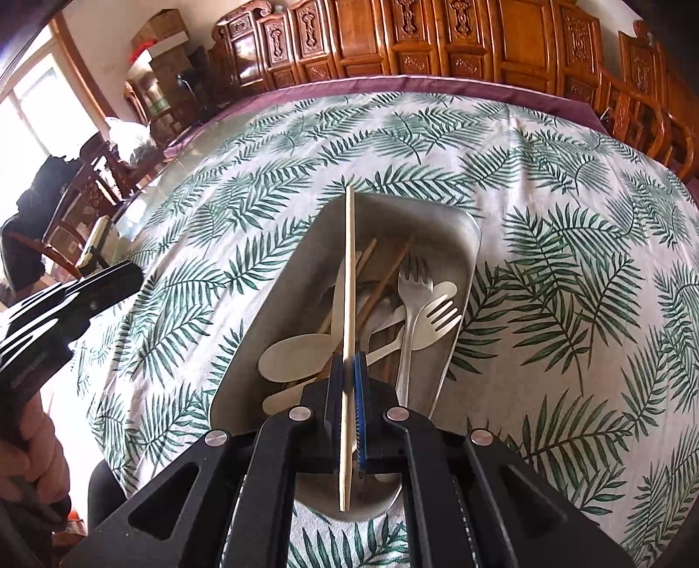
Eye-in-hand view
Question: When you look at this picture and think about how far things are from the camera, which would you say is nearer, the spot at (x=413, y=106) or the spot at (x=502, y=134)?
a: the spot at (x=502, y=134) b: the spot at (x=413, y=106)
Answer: a

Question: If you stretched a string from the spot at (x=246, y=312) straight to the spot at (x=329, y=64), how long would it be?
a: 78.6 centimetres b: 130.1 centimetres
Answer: b

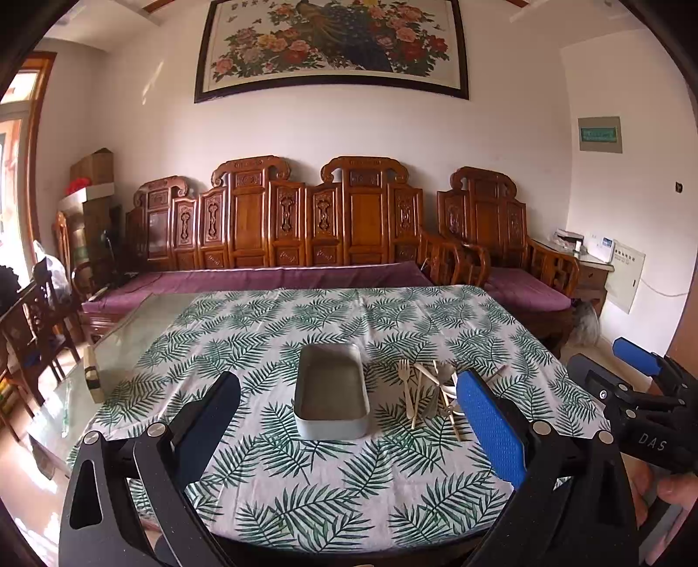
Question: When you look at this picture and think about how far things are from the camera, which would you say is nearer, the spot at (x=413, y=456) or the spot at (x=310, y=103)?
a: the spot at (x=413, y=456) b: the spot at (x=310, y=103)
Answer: a

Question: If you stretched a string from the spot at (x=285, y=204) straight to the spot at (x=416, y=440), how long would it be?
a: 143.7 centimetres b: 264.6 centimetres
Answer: a

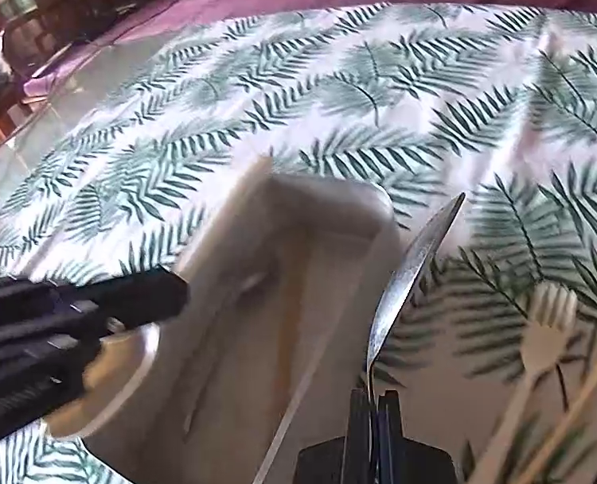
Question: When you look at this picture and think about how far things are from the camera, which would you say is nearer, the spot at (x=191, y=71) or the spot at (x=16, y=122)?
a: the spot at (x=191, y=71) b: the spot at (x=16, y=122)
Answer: a

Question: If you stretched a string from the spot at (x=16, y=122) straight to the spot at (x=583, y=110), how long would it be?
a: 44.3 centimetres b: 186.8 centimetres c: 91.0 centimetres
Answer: b

